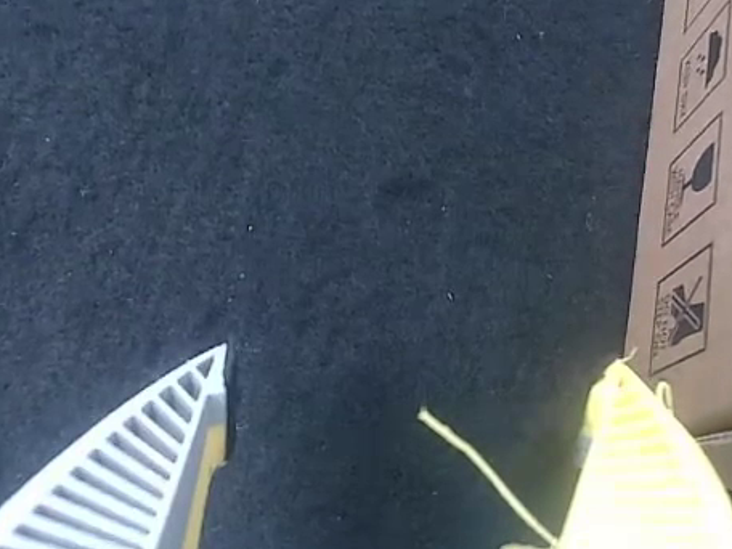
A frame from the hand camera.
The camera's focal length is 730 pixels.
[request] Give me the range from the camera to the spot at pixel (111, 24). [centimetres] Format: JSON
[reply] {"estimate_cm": 19.7}
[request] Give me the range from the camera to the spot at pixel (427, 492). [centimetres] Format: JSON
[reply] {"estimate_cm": 16.1}
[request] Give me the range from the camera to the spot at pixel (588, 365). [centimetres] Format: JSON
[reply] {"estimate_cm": 17.6}
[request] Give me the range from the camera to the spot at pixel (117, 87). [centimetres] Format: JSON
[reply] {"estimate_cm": 19.0}
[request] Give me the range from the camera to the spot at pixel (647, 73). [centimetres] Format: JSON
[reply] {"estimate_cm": 20.9}
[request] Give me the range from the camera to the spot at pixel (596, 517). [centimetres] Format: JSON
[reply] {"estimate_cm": 9.6}
